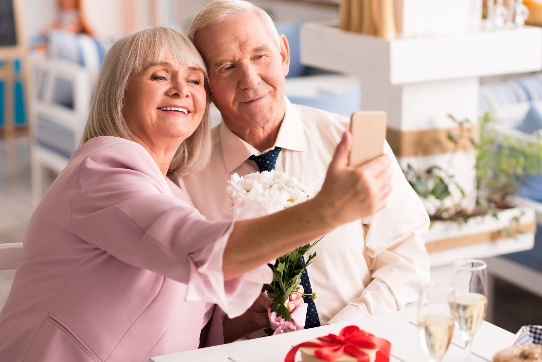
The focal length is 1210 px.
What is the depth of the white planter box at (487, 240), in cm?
265.9
